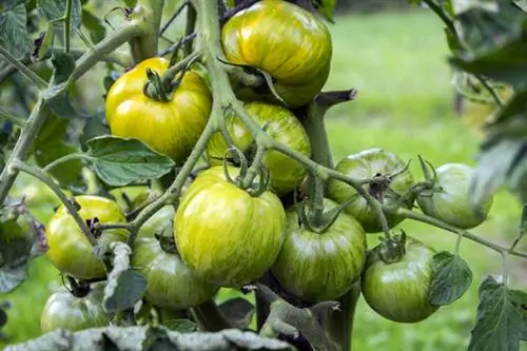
Along the viewing direction, how far away is the sunlit tomato near (x=228, y=230), in inches?
27.0 inches
Width across the green leaf near (x=125, y=160), please. (in inches)
1.1 inches
In this picture, how far from the camera is the tomato calyx near (x=392, y=248), in inches?
30.7 inches
